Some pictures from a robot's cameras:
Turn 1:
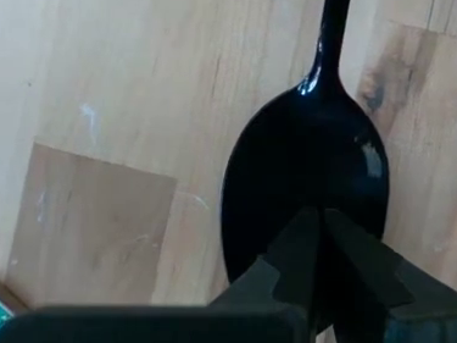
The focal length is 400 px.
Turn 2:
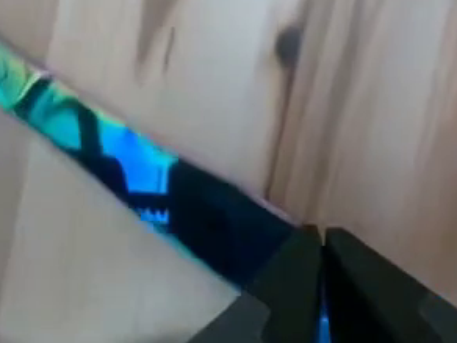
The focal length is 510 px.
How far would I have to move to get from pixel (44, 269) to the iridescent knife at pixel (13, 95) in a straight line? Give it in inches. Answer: 1.6
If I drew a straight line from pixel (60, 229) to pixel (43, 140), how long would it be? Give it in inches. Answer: 0.8
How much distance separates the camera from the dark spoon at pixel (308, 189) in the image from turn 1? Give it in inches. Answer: 4.2
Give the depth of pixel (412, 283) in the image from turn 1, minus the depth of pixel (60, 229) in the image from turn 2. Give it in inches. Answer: -2.2
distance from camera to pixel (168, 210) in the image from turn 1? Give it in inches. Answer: 4.7
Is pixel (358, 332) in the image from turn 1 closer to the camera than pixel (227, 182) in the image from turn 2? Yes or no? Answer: Yes
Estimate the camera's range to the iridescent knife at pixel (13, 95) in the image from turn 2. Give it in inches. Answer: 4.4
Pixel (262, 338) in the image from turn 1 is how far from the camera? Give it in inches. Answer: 1.4
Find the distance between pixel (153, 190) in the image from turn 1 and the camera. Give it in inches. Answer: 4.7
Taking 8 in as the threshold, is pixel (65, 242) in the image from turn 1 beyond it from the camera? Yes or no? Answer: No
